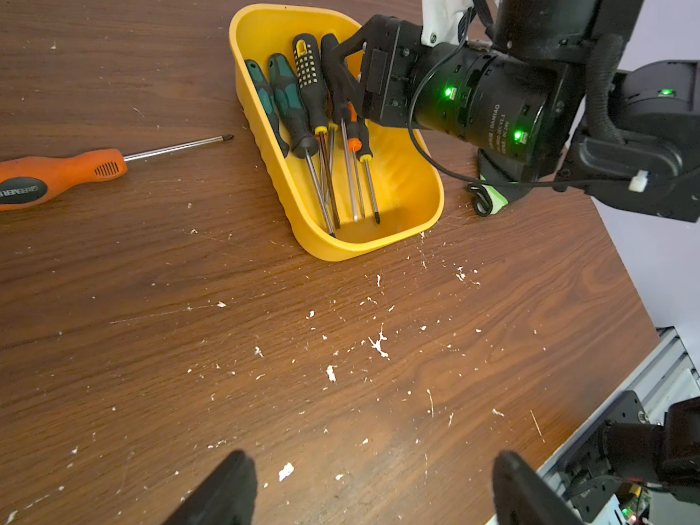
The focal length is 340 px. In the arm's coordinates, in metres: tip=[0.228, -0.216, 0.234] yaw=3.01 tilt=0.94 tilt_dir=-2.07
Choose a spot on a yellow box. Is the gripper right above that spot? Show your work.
Yellow box: at (264, 26)
Spot straight below the gripper: (250, 427)
Error right in the picture ~ -0.040 m, after correcting for the viewing angle (in raw pixels, the point is right of the landing spot)
Error up in the picture ~ 0.340 m
Picture right, in the arm's axes = (cos(yaw), sin(yaw)) = (cos(3.01), sin(3.01)) = (-0.991, 0.131)
Picture up, in the arm's axes = (-sin(yaw), cos(yaw)) = (-0.131, -0.991)
Move = error right * picture right + error up * picture up = -0.040 * (-0.991, 0.131) + 0.340 * (-0.131, -0.991) = (-0.005, -0.342) m
New position = tip + move = (0.228, -0.216) + (-0.005, -0.342) = (0.223, -0.558) m
Length of the move = sqrt((-0.005)**2 + (-0.342)**2) = 0.342 m
Lined up (within 0.02 m)? 0.342 >= 0.02, so no
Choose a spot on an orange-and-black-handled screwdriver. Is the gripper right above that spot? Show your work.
Orange-and-black-handled screwdriver: at (20, 183)
Spot straight below the gripper: (250, 427)
Error right in the picture ~ -0.176 m
Error up in the picture ~ 0.149 m
Picture right, in the arm's axes = (cos(yaw), sin(yaw)) = (cos(3.01), sin(3.01)) = (-0.991, 0.131)
Picture up, in the arm's axes = (-sin(yaw), cos(yaw)) = (-0.131, -0.991)
Move = error right * picture right + error up * picture up = -0.176 * (-0.991, 0.131) + 0.149 * (-0.131, -0.991) = (0.155, -0.171) m
New position = tip + move = (0.228, -0.216) + (0.155, -0.171) = (0.383, -0.387) m
Length of the move = sqrt(0.155**2 + (-0.171)**2) = 0.231 m
Lined up (within 0.02 m)? 0.231 >= 0.02, so no
